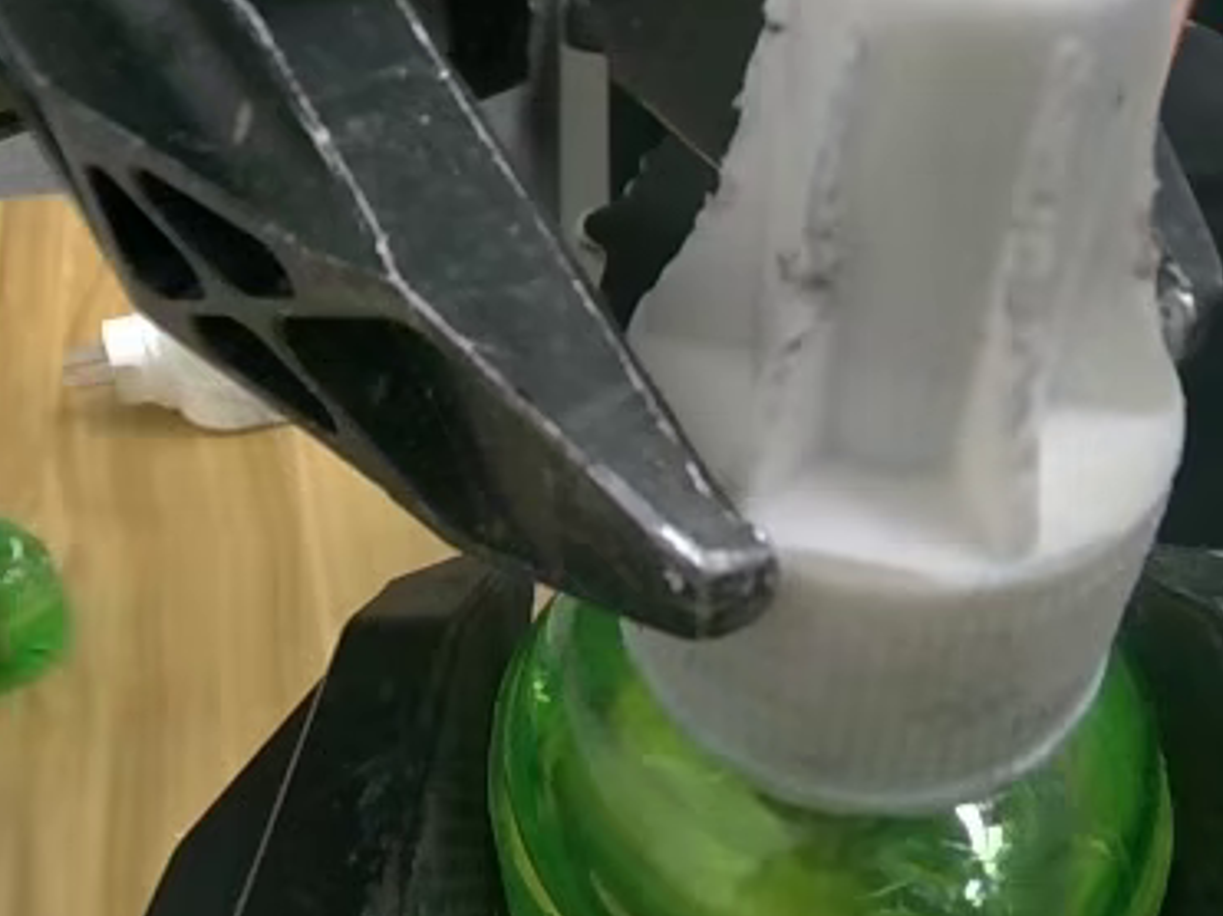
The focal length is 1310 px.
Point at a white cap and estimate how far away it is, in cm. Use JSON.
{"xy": [904, 341], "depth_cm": 5.5}
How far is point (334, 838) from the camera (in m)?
0.06
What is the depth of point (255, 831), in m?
0.06
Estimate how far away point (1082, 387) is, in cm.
5.8
